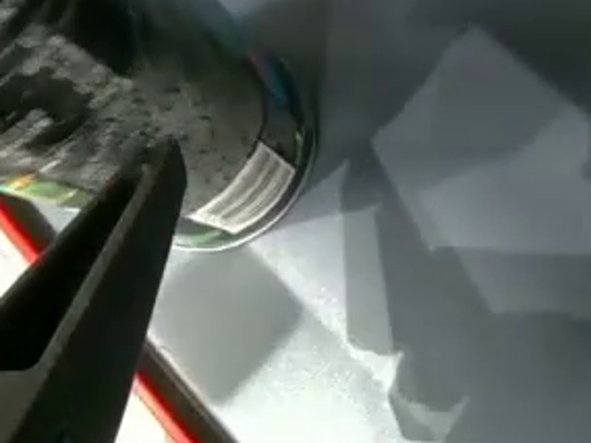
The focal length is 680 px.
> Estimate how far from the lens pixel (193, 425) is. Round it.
9 in
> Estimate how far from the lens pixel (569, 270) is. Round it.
8 in
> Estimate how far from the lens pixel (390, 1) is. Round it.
9 in
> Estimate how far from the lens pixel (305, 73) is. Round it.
9 in
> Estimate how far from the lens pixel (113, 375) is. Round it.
4 in
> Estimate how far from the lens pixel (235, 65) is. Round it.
6 in
